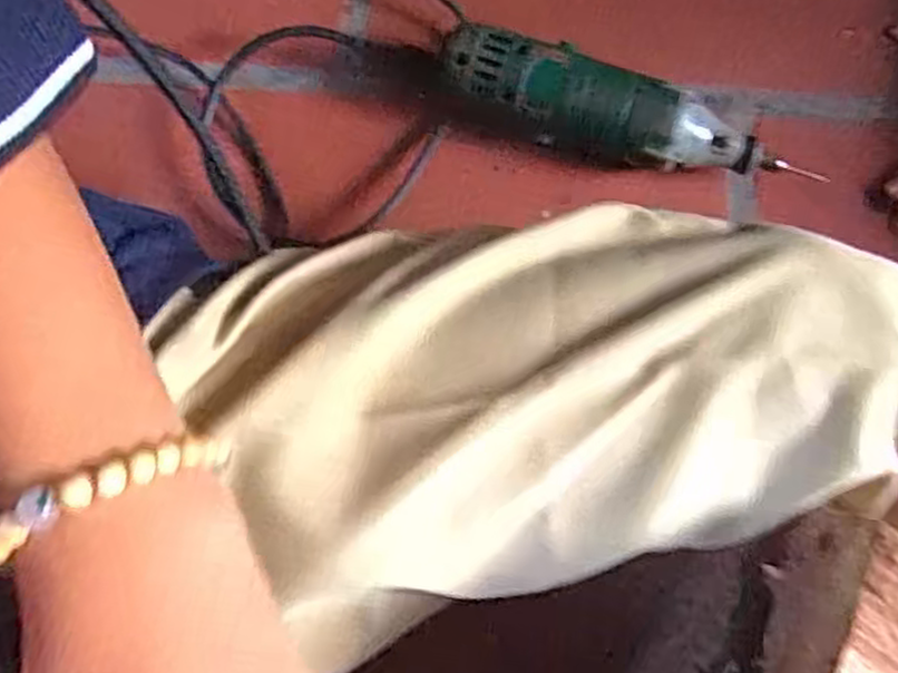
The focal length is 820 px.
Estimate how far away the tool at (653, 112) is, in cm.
49.0
